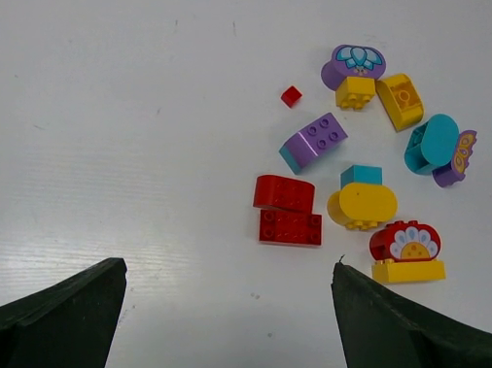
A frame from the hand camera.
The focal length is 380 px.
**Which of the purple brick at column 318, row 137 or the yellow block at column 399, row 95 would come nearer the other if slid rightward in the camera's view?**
The purple brick

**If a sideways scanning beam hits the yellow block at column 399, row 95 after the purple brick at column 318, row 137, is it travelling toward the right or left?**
Right

